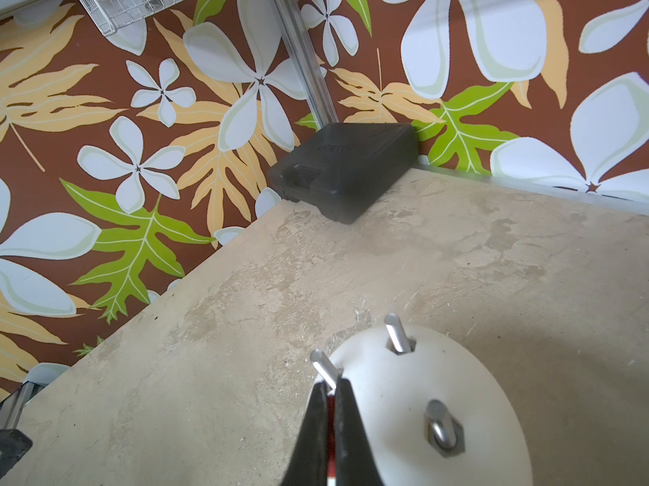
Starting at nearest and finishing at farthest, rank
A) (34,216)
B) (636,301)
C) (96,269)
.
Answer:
(636,301)
(34,216)
(96,269)

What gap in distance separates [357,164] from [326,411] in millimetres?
365

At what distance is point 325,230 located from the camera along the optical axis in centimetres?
43.8

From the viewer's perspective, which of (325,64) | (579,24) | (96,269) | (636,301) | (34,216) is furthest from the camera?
(325,64)

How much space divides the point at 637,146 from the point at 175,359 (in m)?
0.57

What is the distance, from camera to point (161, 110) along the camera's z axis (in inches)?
18.26

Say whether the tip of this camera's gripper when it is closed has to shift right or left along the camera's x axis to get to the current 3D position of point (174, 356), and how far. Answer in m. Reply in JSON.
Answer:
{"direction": "left", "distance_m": 0.208}

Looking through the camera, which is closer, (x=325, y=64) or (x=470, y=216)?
(x=470, y=216)

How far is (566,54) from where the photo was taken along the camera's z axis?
262 mm

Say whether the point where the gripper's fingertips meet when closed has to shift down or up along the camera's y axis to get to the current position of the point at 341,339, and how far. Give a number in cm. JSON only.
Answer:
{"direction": "down", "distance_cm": 4.5}

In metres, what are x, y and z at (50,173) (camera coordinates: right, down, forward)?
(-0.411, -0.097, 0.413)

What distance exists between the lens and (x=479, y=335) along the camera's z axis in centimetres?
23.8

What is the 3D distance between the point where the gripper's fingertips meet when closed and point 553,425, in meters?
0.18

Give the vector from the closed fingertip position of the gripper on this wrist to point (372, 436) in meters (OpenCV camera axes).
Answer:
(0.018, 0.023, 0.015)

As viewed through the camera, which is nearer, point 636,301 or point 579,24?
point 636,301

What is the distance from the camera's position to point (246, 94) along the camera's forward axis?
530 mm

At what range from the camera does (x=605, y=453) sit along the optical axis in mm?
163

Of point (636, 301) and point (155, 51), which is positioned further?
point (155, 51)

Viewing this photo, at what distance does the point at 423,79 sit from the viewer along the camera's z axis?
1.302ft

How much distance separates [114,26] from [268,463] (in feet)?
1.38

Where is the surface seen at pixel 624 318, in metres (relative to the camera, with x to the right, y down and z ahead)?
(0.228, 0.053, 0.205)

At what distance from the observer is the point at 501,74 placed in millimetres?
317

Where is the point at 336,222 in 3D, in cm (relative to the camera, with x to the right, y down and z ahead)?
(2.0, -3.0, 44.0)

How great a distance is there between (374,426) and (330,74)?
582 millimetres

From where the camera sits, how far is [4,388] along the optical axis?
0.47 metres

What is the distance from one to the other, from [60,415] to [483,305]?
22.34 inches

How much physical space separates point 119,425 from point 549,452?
0.43 meters
